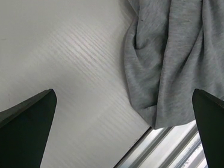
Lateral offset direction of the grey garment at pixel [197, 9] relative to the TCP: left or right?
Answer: right
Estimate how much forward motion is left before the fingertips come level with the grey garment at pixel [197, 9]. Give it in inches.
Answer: about 5.5 inches
